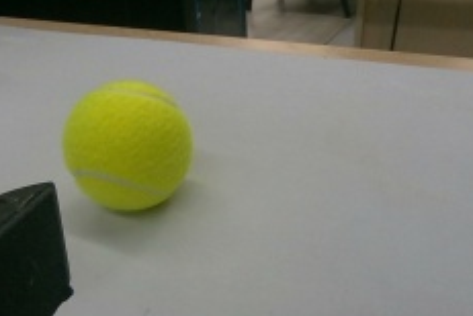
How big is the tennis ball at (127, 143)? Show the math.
True size ~ 6.5 cm
Edge pixels: (127, 81), (127, 210)
Size in pixels = 210 - 81 = 129 px
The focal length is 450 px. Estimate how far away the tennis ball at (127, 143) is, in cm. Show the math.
Depth = focal length * true size / size in pixels = 450 * 6.5 / 129 = 22.7 cm
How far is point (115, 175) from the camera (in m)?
0.21
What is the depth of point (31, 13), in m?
1.20
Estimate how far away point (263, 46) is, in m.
0.54
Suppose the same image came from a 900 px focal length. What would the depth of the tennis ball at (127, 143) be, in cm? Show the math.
Depth = focal length * true size / size in pixels = 900 * 6.5 / 129 = 45.3 cm
